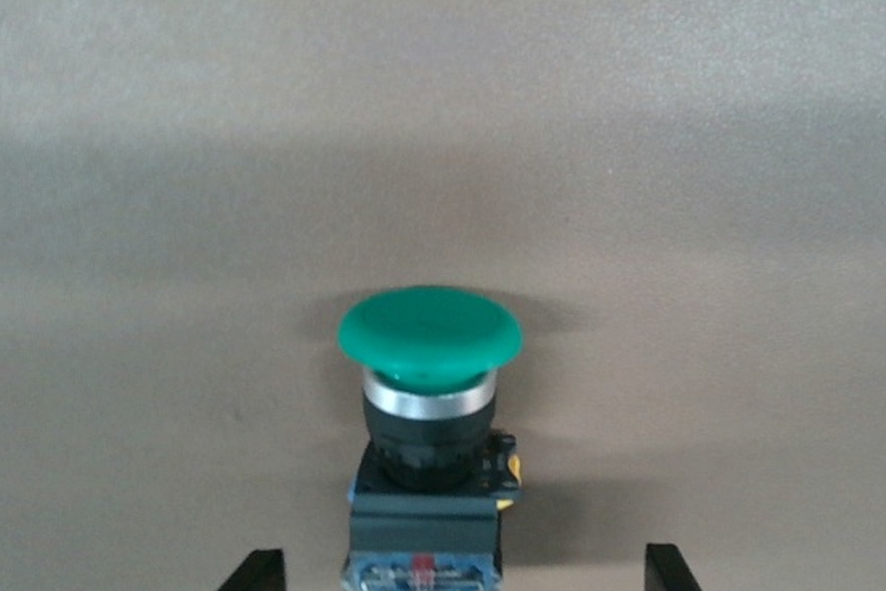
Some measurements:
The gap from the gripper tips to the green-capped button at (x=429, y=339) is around 6.9 centimeters.
